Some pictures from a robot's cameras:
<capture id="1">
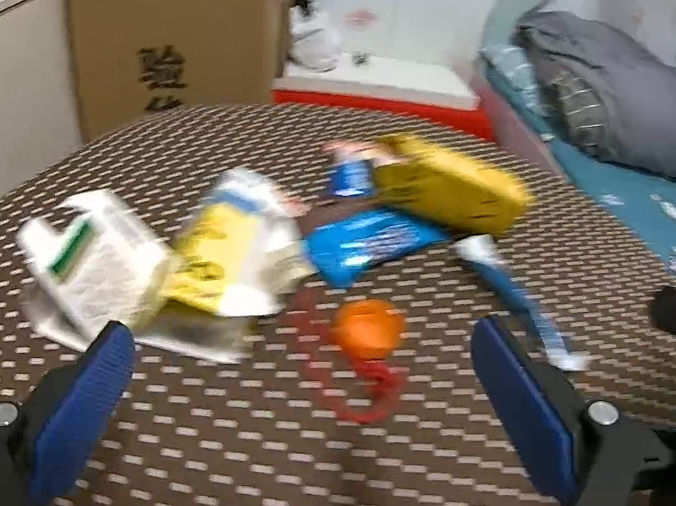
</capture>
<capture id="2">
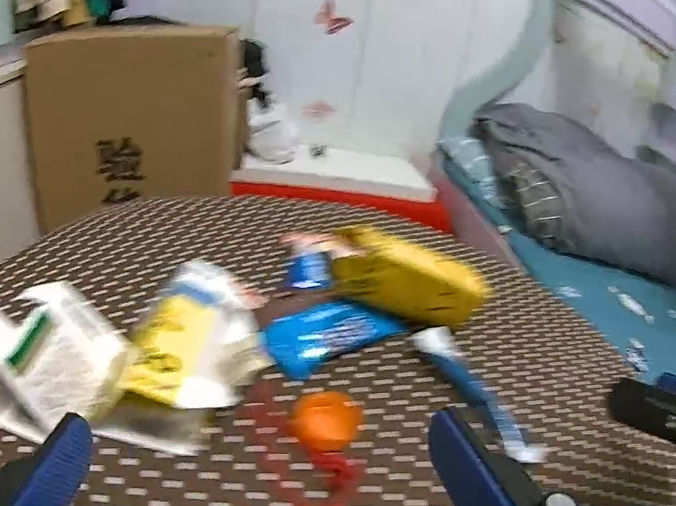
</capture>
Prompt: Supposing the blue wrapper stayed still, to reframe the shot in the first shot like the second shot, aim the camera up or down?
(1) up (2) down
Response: (1)

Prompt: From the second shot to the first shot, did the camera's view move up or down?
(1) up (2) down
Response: (2)

